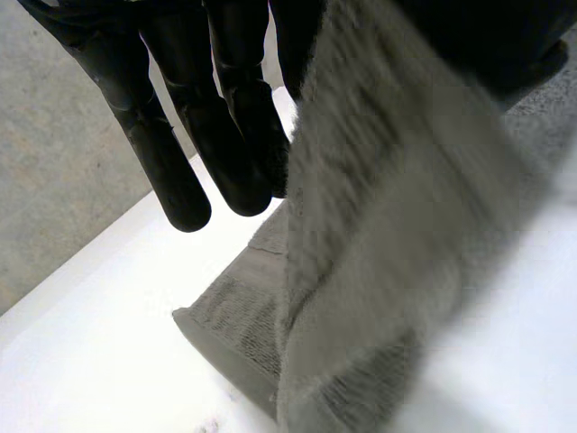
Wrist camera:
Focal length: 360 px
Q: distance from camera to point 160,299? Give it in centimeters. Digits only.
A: 39.5
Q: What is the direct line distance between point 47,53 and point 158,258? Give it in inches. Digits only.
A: 16.6
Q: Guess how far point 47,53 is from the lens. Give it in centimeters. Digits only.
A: 59.3
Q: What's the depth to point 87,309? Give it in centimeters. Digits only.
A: 46.7
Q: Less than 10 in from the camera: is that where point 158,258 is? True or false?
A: false
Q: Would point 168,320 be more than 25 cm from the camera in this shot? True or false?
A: true
